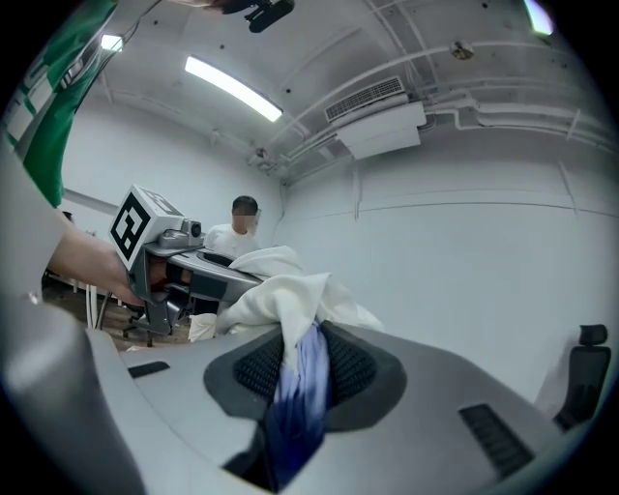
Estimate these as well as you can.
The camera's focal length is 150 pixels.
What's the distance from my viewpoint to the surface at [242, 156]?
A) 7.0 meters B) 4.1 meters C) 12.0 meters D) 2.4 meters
D
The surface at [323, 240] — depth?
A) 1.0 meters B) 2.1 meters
B
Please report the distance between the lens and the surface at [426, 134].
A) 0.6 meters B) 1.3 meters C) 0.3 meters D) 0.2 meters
B
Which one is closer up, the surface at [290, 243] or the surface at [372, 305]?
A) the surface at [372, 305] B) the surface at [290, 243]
A
